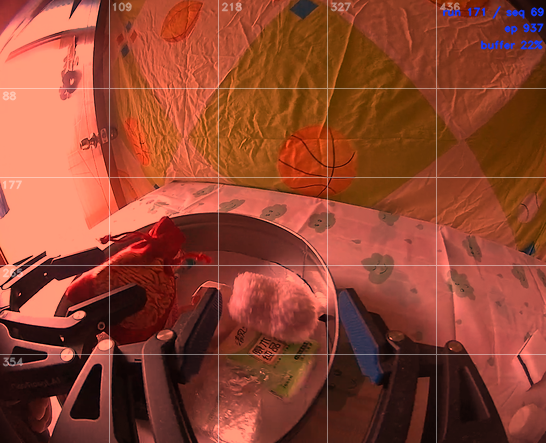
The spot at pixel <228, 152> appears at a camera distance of 44.5 cm.
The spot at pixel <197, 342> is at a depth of 7.6 cm.
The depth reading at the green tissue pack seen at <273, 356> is 13.3 cm.
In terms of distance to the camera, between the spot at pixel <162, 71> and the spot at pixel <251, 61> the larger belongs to the spot at pixel <162, 71>.
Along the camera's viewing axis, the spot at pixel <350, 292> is 10.3 cm out.
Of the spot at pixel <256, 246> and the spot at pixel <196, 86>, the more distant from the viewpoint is the spot at pixel <196, 86>.
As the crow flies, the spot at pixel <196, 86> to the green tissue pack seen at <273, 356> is 49.1 cm.
